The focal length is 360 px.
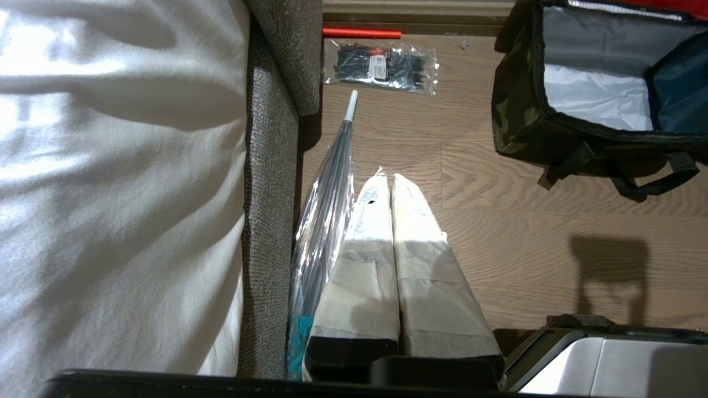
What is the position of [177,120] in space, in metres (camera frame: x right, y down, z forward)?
(-0.107, -0.053, 0.221)

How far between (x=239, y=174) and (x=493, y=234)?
49.8 cm

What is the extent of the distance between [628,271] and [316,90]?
0.629 metres

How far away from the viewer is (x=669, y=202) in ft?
2.165

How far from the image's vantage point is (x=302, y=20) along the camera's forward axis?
408 mm

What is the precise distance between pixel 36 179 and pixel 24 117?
2.3cm

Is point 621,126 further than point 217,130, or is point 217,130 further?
point 621,126

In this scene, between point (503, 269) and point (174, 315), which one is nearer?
point (174, 315)

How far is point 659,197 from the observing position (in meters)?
0.662

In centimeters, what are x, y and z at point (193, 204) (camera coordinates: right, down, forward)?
(-10.5, -0.1, 24.0)

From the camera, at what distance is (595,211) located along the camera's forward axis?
25.95 inches

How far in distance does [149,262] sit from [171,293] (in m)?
0.030

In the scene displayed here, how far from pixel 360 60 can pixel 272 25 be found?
40.7 centimetres

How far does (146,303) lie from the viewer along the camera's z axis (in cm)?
19.5

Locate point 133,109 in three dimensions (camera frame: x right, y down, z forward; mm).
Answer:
(-111, -49, 181)

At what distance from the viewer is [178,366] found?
8.58 inches

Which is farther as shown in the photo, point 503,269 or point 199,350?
point 503,269

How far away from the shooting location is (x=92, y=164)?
155 millimetres

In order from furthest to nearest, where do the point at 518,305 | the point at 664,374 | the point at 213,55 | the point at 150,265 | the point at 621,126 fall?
1. the point at 621,126
2. the point at 518,305
3. the point at 664,374
4. the point at 213,55
5. the point at 150,265

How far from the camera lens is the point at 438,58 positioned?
2.413 feet

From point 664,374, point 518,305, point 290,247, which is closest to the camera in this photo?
point 664,374

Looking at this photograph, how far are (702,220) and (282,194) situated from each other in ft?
2.486

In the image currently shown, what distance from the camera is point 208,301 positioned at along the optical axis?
0.257 m
